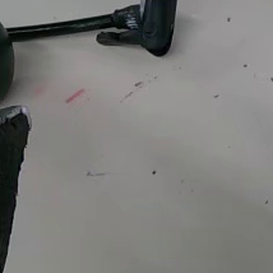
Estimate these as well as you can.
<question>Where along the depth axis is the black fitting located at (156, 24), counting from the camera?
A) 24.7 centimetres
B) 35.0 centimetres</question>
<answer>A</answer>
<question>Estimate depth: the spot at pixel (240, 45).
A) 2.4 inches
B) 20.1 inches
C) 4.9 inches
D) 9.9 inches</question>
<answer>D</answer>
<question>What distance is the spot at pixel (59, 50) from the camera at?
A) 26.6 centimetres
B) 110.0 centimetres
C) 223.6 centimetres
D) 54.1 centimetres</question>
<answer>A</answer>
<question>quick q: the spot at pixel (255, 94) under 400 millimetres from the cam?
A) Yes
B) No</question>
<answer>A</answer>
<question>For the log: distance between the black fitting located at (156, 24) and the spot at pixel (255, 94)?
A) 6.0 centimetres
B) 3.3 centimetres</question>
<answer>A</answer>
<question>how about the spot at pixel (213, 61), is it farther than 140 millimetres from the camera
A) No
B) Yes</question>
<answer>B</answer>
